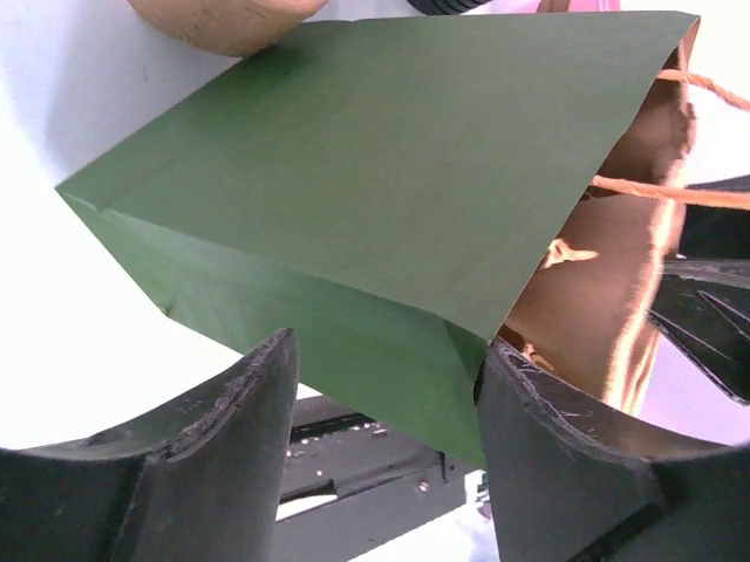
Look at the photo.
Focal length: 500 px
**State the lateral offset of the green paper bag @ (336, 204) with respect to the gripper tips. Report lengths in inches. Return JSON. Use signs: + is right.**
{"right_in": -0.7}

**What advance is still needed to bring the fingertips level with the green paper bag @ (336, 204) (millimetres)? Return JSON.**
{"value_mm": 59}

